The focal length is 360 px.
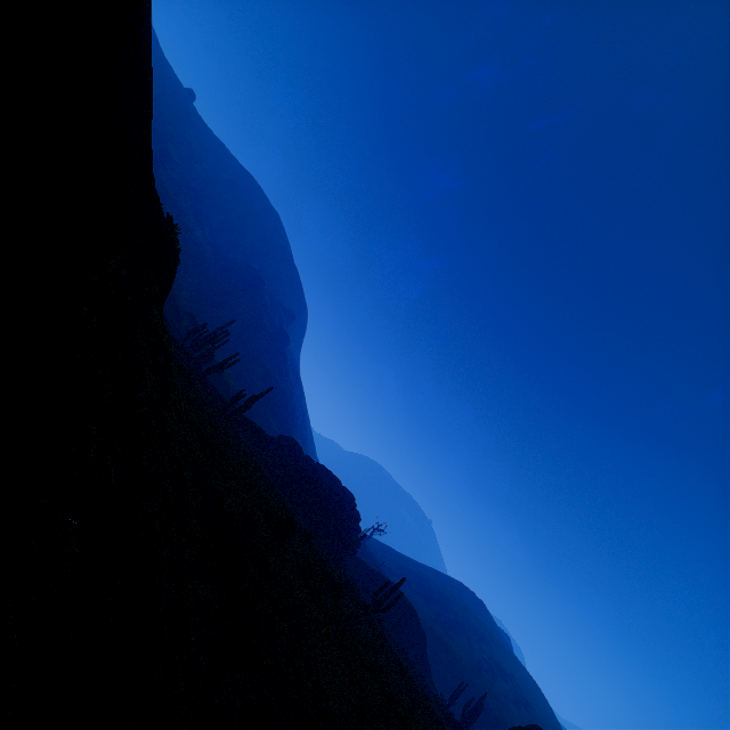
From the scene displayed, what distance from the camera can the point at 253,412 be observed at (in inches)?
2488

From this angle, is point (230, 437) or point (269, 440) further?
point (269, 440)

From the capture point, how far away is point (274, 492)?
19.9 meters

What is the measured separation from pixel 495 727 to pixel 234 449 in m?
61.0

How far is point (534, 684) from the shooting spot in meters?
71.8

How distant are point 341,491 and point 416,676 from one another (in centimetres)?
1611

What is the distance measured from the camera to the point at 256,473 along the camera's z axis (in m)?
16.3

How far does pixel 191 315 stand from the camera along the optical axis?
51.0 m

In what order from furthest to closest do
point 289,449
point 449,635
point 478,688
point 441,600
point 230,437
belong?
point 441,600, point 449,635, point 478,688, point 289,449, point 230,437

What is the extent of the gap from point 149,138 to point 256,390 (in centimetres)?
6291

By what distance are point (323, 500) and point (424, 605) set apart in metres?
50.3

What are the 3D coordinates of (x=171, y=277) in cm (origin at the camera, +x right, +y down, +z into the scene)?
(-434, -196, 819)

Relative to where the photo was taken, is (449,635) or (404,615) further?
(449,635)

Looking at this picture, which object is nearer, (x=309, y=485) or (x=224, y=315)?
(x=309, y=485)

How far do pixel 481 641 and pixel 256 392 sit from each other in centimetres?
6347

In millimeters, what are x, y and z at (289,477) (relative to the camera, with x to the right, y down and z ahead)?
(-6916, 10244, 33281)

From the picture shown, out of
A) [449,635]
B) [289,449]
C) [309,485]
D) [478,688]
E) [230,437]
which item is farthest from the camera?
[449,635]

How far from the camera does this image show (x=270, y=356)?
257 feet

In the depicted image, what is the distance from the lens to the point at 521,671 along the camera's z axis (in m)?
71.4

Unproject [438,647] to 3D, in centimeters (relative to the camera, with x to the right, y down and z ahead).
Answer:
(1186, 4551, 5884)

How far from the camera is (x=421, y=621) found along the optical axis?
2403 inches

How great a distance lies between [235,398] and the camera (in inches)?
1017

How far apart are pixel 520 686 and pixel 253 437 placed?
71.8m
